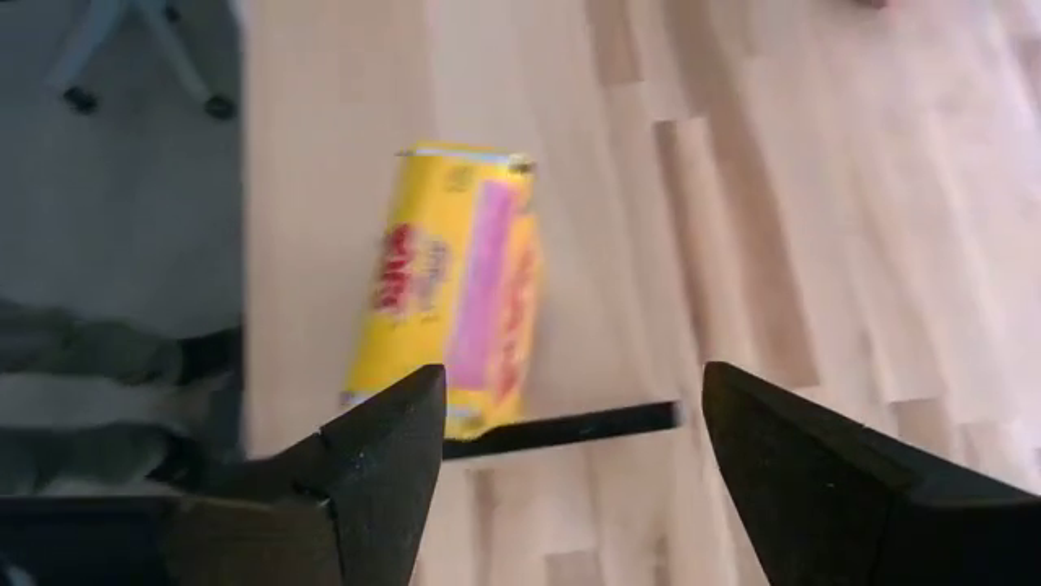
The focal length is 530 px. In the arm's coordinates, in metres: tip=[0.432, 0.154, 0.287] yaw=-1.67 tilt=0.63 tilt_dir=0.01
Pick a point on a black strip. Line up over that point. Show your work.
Black strip: at (561, 427)
Spot straight below the gripper: (579, 411)
Error right in the image ≈ -0.007 m
Error up in the image ≈ -0.007 m
Image right, in the arm's axes = (cos(yaw), sin(yaw)) = (cos(-1.67), sin(-1.67)) = (-0.099, -0.995)
Image up, in the arm's axes = (-sin(yaw), cos(yaw)) = (0.995, -0.099)
Move = error right × image right + error up × image up = -0.007 × (-0.099, -0.995) + (-0.007) × (0.995, -0.099) = (-0.006, 0.008) m
New position = tip + move = (0.432, 0.154) + (-0.006, 0.008) = (0.426, 0.162) m
Distance to move = √((-0.006)² + 0.008²) = 0.010 m
Lined up before moving (within 0.02 m)? 0.010 < 0.02, so yes
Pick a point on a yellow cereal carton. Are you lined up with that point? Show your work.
Yellow cereal carton: at (448, 284)
Spot straight below the gripper: (579, 411)
Error right in the image ≈ -0.033 m
Error up in the image ≈ 0.027 m
Image right, in the arm's axes = (cos(yaw), sin(yaw)) = (cos(-1.67), sin(-1.67)) = (-0.099, -0.995)
Image up, in the arm's axes = (-sin(yaw), cos(yaw)) = (0.995, -0.099)
Move = error right × image right + error up × image up = -0.033 × (-0.099, -0.995) + 0.027 × (0.995, -0.099) = (0.030, 0.030) m
New position = tip + move = (0.432, 0.154) + (0.030, 0.030) = (0.462, 0.184) m
Distance to move = √(0.030² + 0.030²) = 0.042 m
Lined up (within 0.02 m)? 0.042 ≥ 0.02, so no
